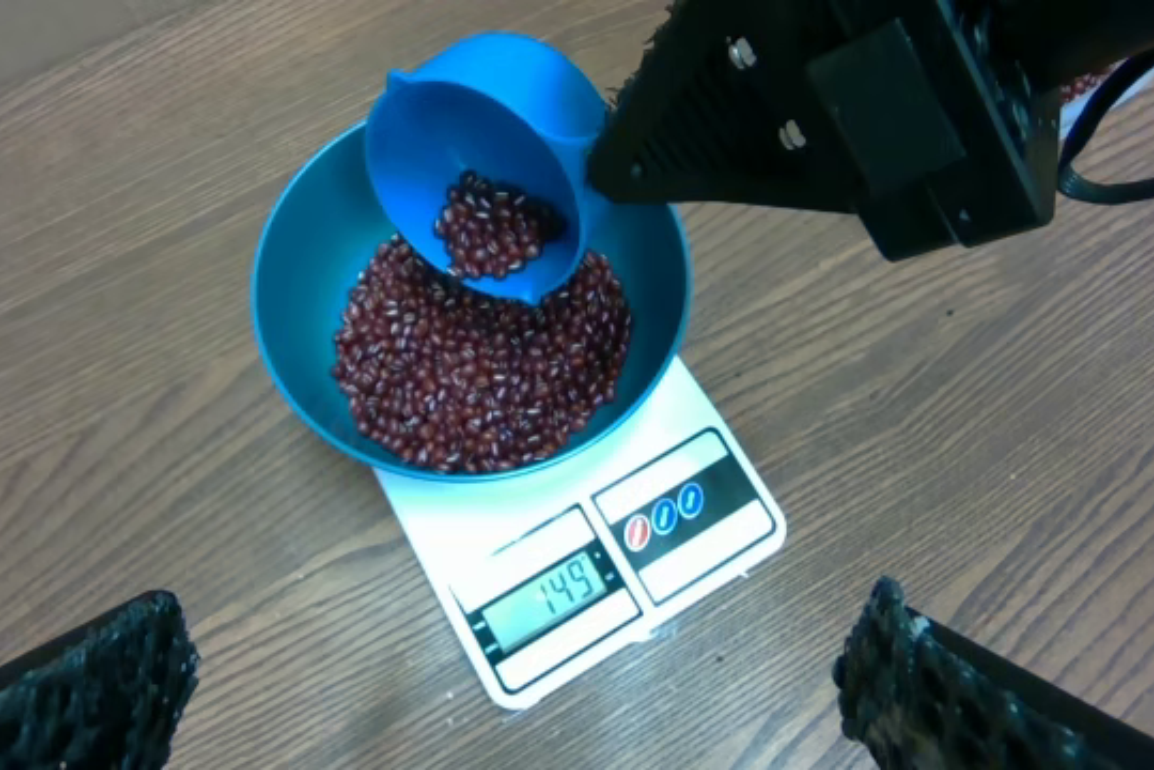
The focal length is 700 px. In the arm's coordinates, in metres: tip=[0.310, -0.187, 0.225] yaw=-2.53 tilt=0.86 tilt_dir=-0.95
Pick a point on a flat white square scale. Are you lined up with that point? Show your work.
Flat white square scale: pixel (454, 537)
Spot straight below the gripper: (531, 663)
Offset right in the image ~ -0.034 m
Offset up in the image ~ 0.052 m
Image right, in the arm's axes = (cos(yaw), sin(yaw)) = (cos(-2.53), sin(-2.53)) = (-0.819, -0.574)
Image up, in the arm's axes = (-sin(yaw), cos(yaw)) = (0.574, -0.819)
Move = offset right * image right + offset up * image up = -0.034 * (-0.819, -0.574) + 0.052 * (0.574, -0.819) = (0.058, -0.023) m
Goal = tip + move = (0.310, -0.187) + (0.058, -0.023) = (0.368, -0.210) m
Distance to move = sqrt(0.058**2 + (-0.023)**2) = 0.062 m
Lined up (within 0.02 m)? 0.062 >= 0.02, so no
